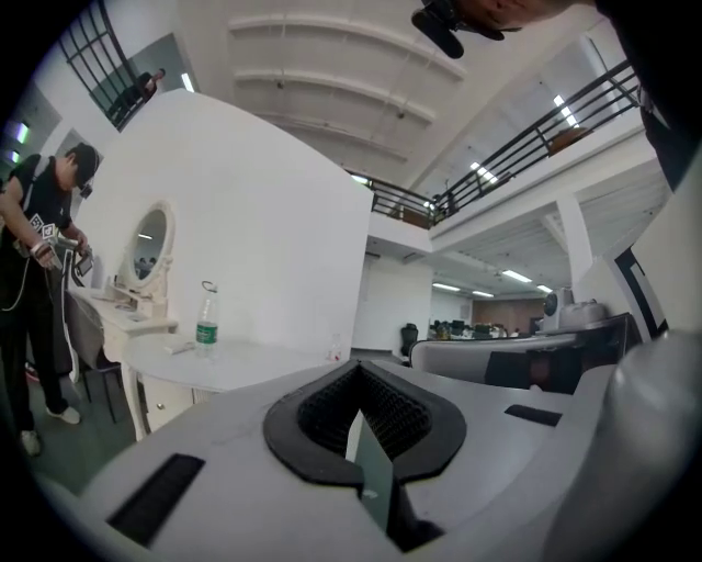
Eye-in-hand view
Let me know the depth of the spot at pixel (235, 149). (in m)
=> 0.89 metres
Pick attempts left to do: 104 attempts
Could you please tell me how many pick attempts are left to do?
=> There are 104 pick attempts left to do.
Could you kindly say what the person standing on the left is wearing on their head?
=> A dark cap
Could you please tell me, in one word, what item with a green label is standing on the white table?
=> Bottle
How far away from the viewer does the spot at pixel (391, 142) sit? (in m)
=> 3.75 metres
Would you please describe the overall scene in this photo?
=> This is a wide fisheye view of a large, bright indoor space with white walls, a high ceiling and an upper level with dark railings. White furniture stands to the left, including a dressing table with a mirror, and a person in dark clothes and a cap stands nearby holding some equipment. Part of a grey device with a black opening fills the foreground.
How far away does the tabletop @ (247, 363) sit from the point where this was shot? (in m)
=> 0.64 metres
